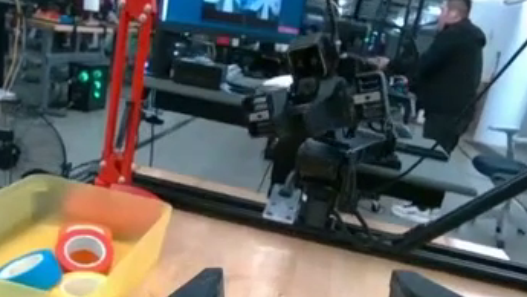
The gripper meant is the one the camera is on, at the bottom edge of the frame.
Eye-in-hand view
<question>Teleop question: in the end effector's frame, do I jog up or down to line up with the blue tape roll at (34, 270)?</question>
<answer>down</answer>
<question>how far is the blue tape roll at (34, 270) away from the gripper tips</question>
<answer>41.6 cm</answer>
